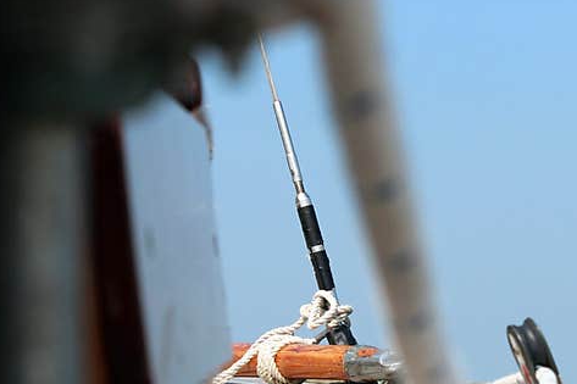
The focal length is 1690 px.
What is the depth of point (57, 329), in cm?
116.1
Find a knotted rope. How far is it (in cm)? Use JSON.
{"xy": [286, 337], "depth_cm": 282.3}
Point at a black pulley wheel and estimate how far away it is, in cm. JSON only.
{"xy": [531, 351], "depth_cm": 213.4}
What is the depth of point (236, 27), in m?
1.148
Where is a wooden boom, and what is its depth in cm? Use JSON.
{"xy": [308, 361], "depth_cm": 276.8}
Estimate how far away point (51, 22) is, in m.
1.132
